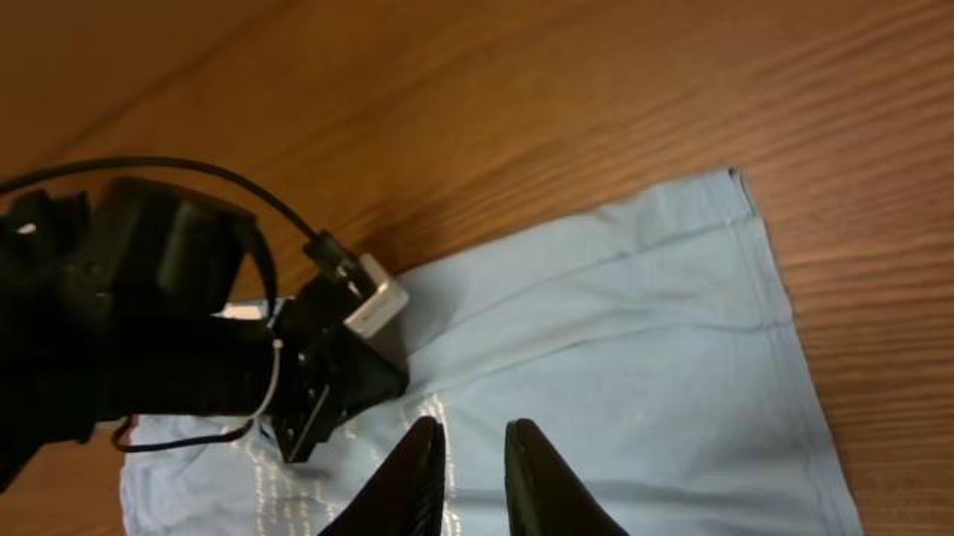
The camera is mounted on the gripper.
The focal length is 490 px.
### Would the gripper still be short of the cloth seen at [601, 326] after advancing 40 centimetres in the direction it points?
no

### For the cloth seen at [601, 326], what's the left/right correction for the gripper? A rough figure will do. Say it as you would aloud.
nine centimetres to the right

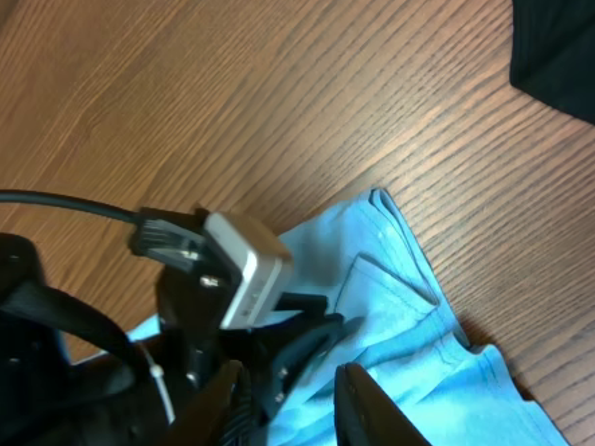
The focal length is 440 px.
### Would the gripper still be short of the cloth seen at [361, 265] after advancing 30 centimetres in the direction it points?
no

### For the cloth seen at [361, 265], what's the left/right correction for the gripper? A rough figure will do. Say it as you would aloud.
five centimetres to the right

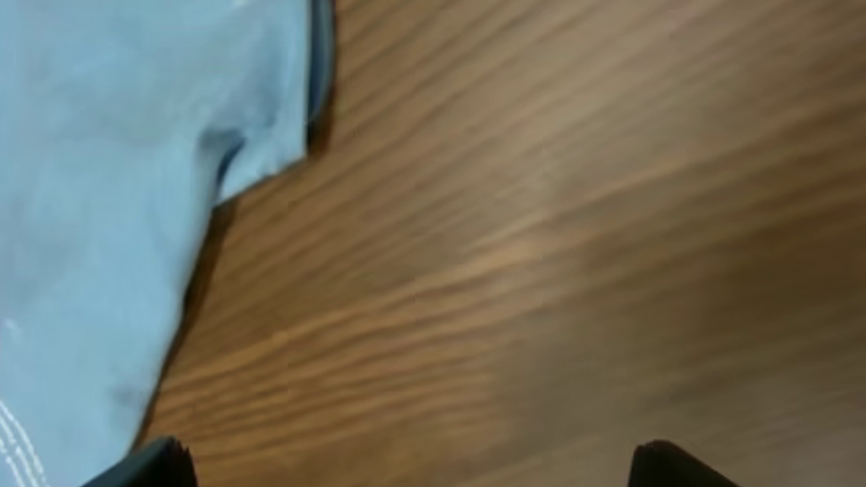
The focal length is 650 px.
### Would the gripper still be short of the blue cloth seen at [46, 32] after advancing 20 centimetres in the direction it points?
yes

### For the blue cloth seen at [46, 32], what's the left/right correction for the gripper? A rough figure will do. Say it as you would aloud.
seventeen centimetres to the left

